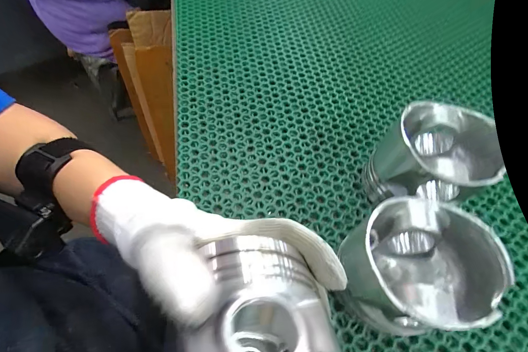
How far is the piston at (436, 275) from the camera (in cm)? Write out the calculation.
Edges: (343, 266), (513, 266)
True size ≈ 12.9 cm
Apparent size = 513 - 343 = 170 px
Focal length ≈ 270 px
Depth = focal length × true size / apparent size = 270 × 12.9 / 170 = 20.5 cm
